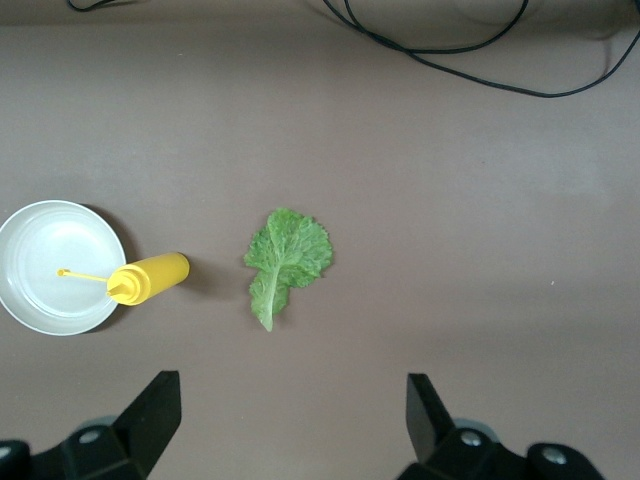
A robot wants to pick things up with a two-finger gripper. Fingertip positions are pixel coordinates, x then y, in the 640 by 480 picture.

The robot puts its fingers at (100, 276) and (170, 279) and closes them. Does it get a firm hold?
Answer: Yes

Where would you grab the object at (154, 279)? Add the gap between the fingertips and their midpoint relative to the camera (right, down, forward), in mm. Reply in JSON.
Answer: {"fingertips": [[126, 256], [147, 309]], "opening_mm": 66, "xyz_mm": [-216, 48, 448]}

